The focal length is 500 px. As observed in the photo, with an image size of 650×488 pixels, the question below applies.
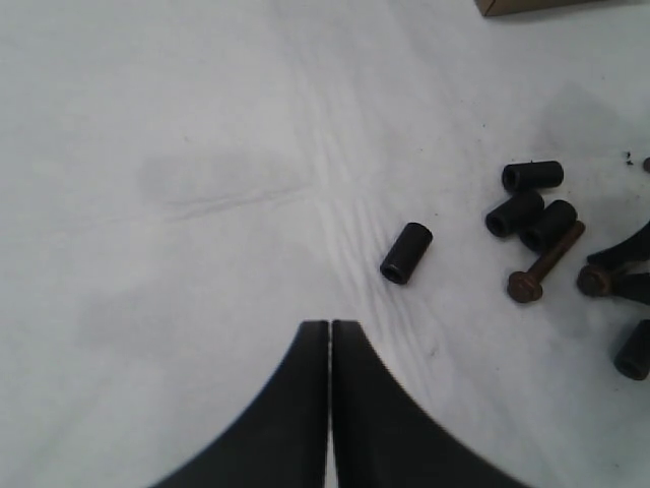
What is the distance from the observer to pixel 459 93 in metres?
0.35

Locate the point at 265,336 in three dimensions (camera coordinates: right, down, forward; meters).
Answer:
(-0.031, 0.060, 0.263)

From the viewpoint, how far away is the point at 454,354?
279mm

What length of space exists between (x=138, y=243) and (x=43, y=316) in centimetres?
5.6

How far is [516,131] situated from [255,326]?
0.725ft

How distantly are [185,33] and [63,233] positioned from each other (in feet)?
0.49

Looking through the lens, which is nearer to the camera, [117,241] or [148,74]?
[117,241]

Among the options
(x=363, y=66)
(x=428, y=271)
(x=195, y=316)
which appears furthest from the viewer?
(x=363, y=66)

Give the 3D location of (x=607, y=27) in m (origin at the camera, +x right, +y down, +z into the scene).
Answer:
(0.224, -0.155, 0.403)

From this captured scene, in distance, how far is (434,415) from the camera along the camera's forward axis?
264 mm

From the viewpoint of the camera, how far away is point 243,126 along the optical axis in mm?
307

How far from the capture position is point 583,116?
363 mm

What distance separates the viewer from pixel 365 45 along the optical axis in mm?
349

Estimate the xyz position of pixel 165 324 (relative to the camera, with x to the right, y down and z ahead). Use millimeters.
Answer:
(-81, 52, 255)

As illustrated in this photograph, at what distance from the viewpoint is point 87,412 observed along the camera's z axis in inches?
9.24

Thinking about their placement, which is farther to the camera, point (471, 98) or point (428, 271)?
point (471, 98)

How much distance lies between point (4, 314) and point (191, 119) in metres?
0.14

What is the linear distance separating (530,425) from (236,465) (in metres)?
0.25

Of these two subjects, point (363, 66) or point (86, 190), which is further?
point (363, 66)

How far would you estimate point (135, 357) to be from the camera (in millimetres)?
247

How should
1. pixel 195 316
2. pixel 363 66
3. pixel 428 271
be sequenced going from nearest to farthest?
pixel 195 316 → pixel 428 271 → pixel 363 66

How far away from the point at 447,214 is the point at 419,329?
76 millimetres

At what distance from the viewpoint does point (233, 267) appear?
0.27 metres
